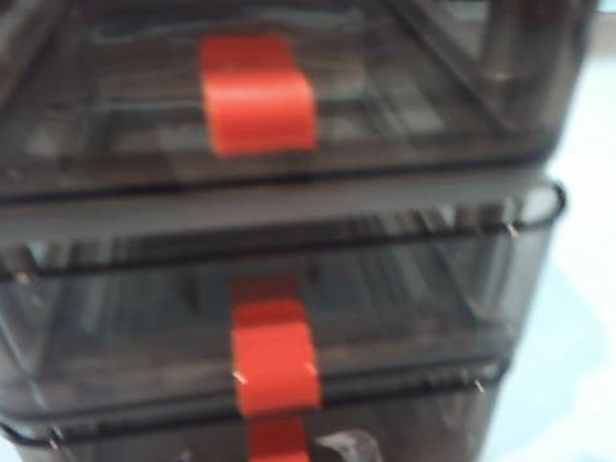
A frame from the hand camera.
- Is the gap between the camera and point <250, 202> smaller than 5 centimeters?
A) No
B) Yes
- A) No
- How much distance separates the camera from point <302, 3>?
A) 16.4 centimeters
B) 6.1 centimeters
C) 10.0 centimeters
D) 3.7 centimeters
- C) 10.0 centimeters
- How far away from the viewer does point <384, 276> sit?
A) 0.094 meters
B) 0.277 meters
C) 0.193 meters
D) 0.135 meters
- D) 0.135 meters
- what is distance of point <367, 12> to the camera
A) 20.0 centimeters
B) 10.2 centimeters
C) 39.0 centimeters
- B) 10.2 centimeters
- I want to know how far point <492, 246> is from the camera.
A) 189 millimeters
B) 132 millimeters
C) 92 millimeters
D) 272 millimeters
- B) 132 millimeters
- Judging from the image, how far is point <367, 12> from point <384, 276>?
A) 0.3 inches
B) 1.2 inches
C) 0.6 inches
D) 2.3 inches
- D) 2.3 inches
